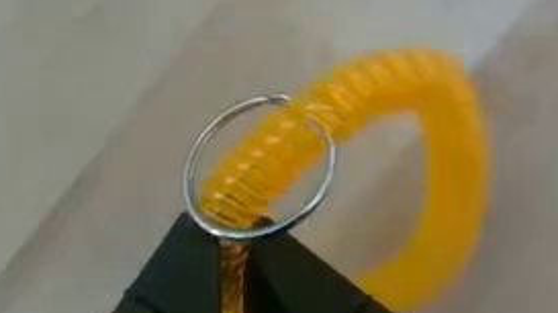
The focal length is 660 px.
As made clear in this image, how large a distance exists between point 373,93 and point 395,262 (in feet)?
0.132

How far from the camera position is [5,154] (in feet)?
0.418

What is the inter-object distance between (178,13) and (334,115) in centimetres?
4.0

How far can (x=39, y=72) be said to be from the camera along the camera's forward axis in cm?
12.6

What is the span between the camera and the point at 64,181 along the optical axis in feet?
0.424

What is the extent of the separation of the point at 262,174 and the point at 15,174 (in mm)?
58

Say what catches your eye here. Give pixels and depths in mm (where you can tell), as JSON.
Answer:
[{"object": "metal ring", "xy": [262, 164]}, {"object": "orange spring keychain", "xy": [436, 170], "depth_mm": 130}]

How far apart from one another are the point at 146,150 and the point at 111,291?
0.099 ft

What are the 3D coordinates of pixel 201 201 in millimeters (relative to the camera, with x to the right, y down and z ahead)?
(-12, 7, 103)

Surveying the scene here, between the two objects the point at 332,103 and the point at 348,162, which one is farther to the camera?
the point at 348,162

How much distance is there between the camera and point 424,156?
13.4cm

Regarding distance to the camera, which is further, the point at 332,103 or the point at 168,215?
the point at 168,215

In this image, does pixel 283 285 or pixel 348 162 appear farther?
pixel 348 162

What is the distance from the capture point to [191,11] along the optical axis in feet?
0.415

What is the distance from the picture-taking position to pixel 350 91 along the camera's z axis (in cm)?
10.8

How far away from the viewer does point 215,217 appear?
0.101 m

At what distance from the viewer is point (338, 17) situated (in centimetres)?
12.9

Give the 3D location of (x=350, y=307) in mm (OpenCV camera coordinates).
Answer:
(8, 17, 76)
